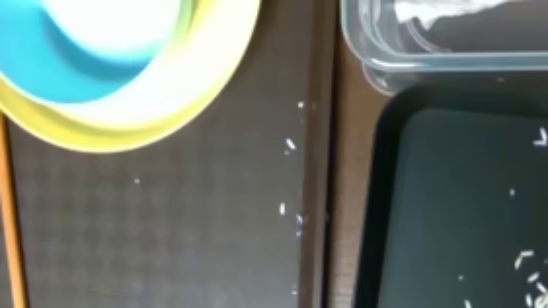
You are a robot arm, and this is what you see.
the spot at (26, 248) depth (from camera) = 15.2 inches.
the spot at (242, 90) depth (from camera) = 13.7 inches.
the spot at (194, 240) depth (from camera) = 14.1 inches.
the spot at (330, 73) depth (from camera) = 13.0 inches.
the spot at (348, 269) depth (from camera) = 13.4 inches.
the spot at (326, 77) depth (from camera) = 13.0 inches.
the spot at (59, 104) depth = 13.0 inches.
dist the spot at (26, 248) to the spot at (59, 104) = 4.3 inches.
